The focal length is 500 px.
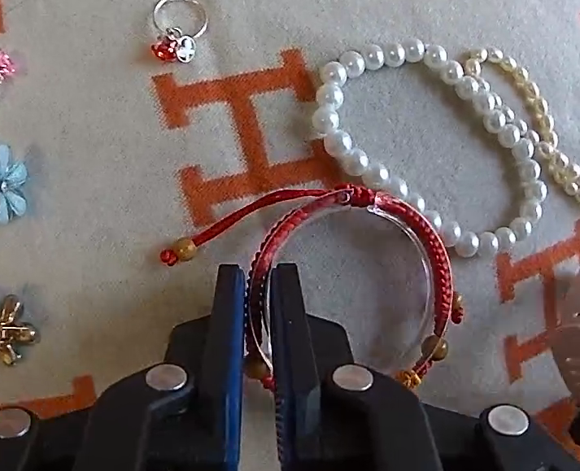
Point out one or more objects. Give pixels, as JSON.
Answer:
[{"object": "white pearl bracelet", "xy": [413, 141]}, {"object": "red cord bracelet", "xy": [351, 220]}]

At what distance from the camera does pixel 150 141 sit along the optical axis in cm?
13.4

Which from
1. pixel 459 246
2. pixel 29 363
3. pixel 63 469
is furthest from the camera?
pixel 459 246

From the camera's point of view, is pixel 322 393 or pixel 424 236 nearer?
pixel 322 393

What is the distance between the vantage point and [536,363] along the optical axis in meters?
0.159

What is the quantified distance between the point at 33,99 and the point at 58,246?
1.72 inches

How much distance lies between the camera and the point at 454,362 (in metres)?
0.152

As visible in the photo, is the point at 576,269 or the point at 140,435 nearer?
the point at 140,435

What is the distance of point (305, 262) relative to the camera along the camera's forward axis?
143mm

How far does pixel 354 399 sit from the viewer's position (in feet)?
0.268

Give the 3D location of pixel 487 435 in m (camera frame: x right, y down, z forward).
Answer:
(0.032, 0.033, 0.072)

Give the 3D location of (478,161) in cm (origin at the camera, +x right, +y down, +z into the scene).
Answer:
(6.2, -2.3, 15.6)

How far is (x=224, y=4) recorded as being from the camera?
5.49 inches

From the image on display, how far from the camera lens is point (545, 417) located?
0.160 meters

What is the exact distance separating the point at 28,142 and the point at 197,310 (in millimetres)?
68

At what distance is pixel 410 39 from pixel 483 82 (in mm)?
30

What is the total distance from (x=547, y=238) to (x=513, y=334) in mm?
35

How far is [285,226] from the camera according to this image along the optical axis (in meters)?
0.135
